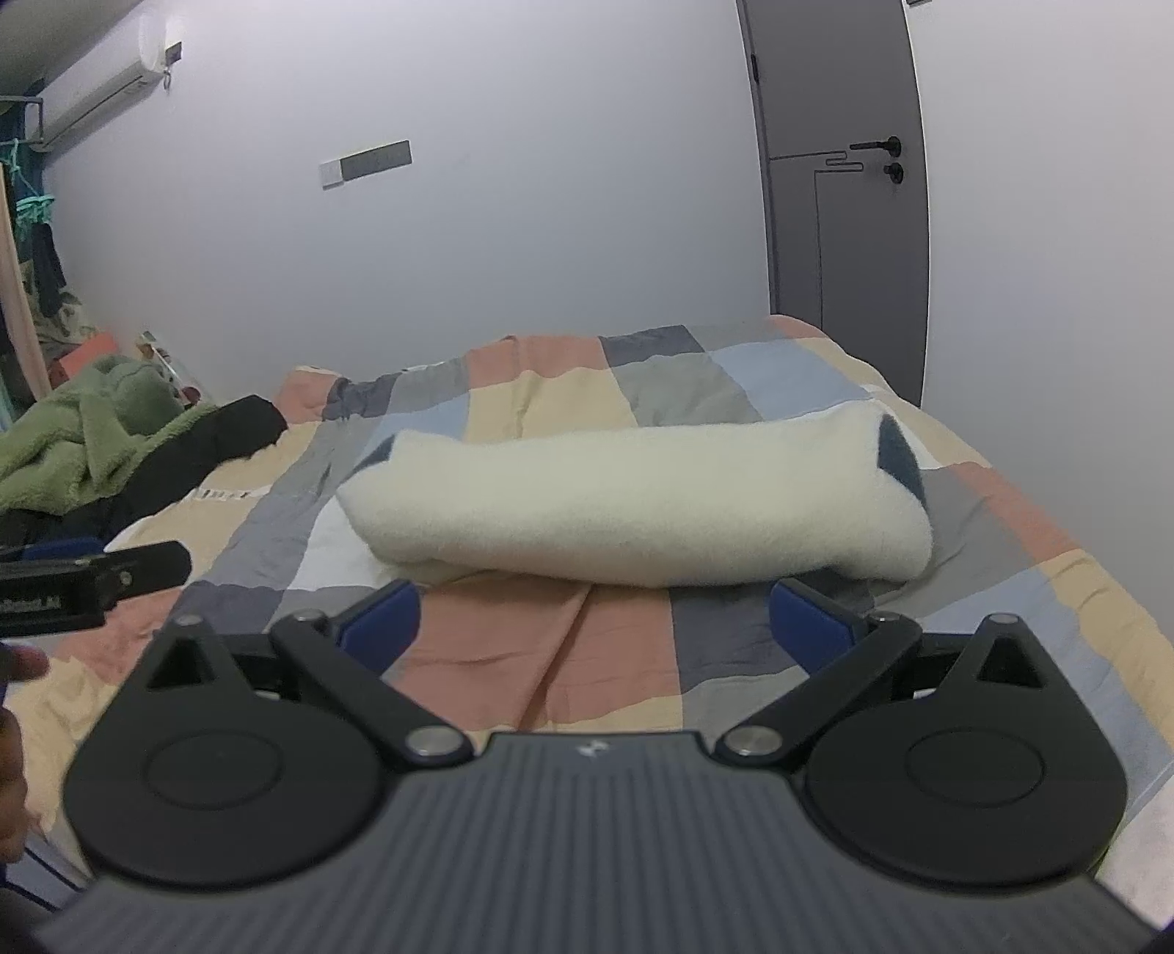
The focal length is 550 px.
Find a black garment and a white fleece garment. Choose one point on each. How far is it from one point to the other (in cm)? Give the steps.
Black garment: at (246, 425), depth: about 79.7 cm
White fleece garment: at (703, 505), depth: about 36.7 cm
Offset in the image plane: about 67.8 cm
Depth offset = 79.7 - 36.7 = 43.0 cm
Straight-line distance = sqrt(offset in the image plane^2 + depth offset^2) = sqrt(67.8^2 + 43.0^2) = 80.3 cm
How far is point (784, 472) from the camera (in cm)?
37.1
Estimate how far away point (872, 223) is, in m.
1.186
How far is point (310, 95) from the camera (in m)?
1.420
